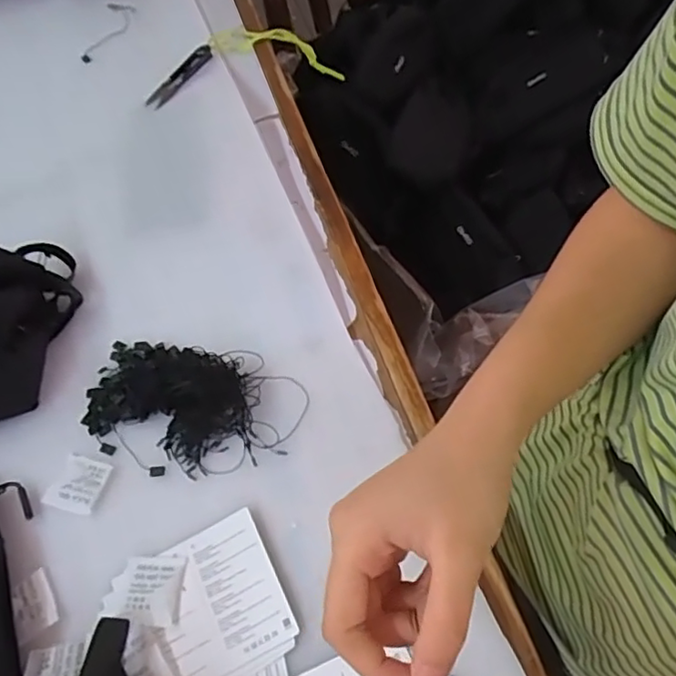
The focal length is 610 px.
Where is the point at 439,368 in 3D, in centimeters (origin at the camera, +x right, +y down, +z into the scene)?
(11.4, 3.5, 66.7)

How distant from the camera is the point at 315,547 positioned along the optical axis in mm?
391

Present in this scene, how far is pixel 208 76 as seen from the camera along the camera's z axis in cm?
65.5

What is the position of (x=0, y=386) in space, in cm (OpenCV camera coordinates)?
(-24.4, 3.8, 46.3)

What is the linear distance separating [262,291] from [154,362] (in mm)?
103

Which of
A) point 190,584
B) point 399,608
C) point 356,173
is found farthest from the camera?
point 356,173

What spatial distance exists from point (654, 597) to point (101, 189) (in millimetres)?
573

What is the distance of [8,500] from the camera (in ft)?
1.444

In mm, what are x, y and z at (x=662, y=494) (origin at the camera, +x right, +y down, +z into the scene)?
(164, 79, 288)

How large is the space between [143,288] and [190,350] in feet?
0.249

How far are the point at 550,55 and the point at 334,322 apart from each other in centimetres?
59.3

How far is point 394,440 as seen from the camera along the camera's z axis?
0.423m

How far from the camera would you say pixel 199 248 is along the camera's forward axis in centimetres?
55.0

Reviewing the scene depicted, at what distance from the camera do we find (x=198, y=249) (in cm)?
55.0

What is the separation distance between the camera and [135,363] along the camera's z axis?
481 mm

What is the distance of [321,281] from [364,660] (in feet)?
1.078

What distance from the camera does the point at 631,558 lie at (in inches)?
11.93

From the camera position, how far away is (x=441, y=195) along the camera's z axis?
2.517 feet

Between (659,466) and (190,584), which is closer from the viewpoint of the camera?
(659,466)

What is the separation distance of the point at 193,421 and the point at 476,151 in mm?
552

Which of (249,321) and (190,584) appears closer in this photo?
(190,584)

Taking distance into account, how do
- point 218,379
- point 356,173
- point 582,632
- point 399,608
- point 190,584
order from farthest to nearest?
point 356,173
point 218,379
point 190,584
point 582,632
point 399,608
